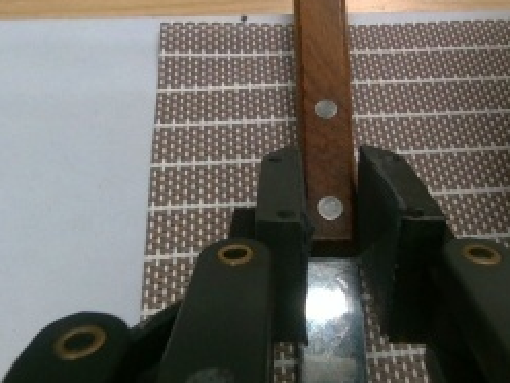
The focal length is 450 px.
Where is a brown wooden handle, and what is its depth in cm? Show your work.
Location: (323, 110)
Edge pixels: (296, 107), (350, 104)
Size in pixels = √((350 − 296)² + (107 − 104)²) = 54 px
True size ≈ 1.2 cm
Distance = focal length × true size / size in pixels = 450 × 1.2 / 54 = 10.0 cm
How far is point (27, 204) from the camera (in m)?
0.113
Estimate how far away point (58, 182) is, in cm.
11.6
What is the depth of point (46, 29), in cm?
14.2
